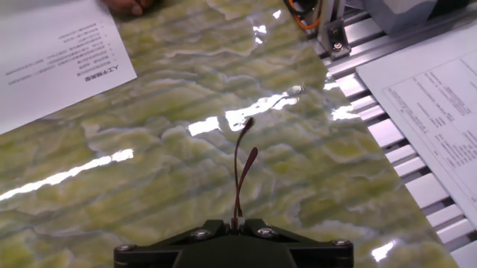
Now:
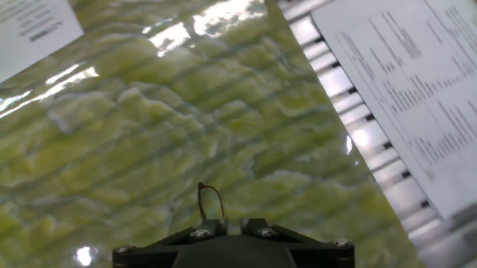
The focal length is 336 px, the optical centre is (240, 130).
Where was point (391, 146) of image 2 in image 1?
[453, 202]
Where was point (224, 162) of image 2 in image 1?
[267, 205]
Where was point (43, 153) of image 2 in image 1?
[75, 183]
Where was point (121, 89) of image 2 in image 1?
[166, 127]
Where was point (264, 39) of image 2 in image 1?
[310, 89]
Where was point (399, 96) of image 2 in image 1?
[454, 150]
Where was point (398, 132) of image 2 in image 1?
[458, 186]
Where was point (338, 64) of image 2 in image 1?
[387, 116]
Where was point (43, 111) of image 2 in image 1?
[84, 142]
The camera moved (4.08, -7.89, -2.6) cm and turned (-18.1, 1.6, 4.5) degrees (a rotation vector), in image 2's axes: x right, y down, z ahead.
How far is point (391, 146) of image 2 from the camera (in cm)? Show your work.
Match in image 1: (453, 202)
Lens distortion: small
With the camera's turn undone = (453, 202) rotated by (18.1, -1.6, -4.5) degrees = (439, 78)
Parallax in y = 78 - 146 = -68 px
Pixels from centre = 78 - 130 = -52 px
Depth = (focal length · move down - pixels from centre · move ahead) / parallax = (336 · (-7.89) - (-52) · (-2.6)) / (-68) = (-2651.04 - 135.2) / (-68) = -2786.24 / (-68) = 41.0 cm
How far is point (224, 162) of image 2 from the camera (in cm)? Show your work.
Match in image 1: (267, 205)
Lens distortion: small
With the camera's turn undone = (267, 205) rotated by (18.1, -1.6, -4.5) degrees = (259, 96)
Parallax in y = 96 - 162 = -66 px
Pixels from centre = 96 - 130 = -34 px
Depth = (focal length · move down - pixels from centre · move ahead) / parallax = (336 · (-7.89) - (-34) · (-2.6)) / (-66) = (-2651.04 - 88.4) / (-66) = -2739.44 / (-66) = 41.5 cm
